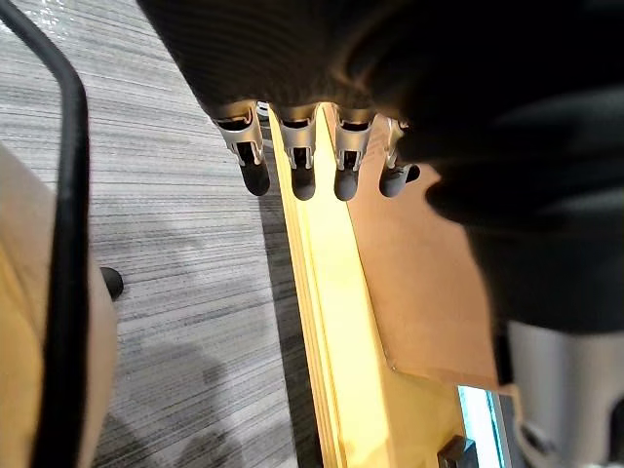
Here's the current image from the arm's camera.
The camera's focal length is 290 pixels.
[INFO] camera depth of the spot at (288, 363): 71.2 centimetres
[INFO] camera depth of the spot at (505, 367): 6.4 centimetres
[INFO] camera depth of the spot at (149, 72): 59.1 centimetres
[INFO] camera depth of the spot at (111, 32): 55.6 centimetres
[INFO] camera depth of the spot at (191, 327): 57.8 centimetres
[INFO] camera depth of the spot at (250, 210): 69.8 centimetres
